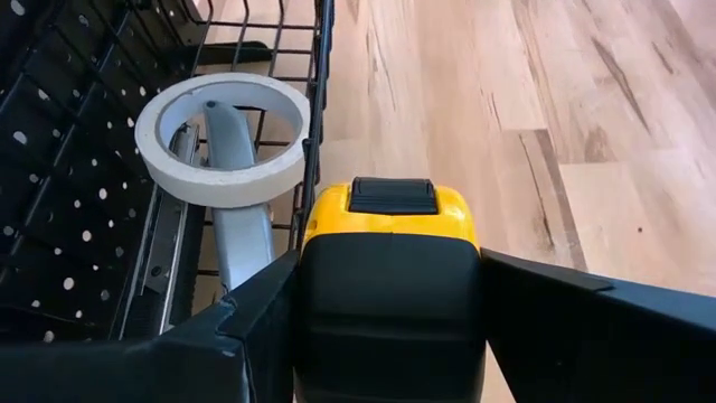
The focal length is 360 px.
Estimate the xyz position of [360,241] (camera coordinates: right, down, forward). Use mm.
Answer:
(0, 9, 92)

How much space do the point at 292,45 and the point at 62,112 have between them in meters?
0.155

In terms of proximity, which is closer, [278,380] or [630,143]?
[278,380]

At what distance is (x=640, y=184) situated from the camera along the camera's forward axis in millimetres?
215

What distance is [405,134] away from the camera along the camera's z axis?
23.6 centimetres

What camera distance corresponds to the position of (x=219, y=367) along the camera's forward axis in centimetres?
4.9

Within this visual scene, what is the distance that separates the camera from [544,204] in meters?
0.213

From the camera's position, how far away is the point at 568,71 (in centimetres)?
24.8

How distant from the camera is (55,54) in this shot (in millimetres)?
173

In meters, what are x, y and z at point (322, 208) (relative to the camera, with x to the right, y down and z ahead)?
(-0.011, 0.001, 0.104)

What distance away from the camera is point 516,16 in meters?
0.270

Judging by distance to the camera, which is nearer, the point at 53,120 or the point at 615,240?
the point at 53,120

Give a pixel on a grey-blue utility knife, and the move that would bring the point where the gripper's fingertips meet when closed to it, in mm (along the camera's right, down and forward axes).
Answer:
[242, 228], offset (-65, -8, 59)

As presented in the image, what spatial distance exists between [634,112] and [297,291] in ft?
0.842

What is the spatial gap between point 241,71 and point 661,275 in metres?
0.296

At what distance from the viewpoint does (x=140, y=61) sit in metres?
0.227

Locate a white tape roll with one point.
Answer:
(222,133)

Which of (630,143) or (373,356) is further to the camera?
(630,143)

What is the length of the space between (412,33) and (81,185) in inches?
9.15
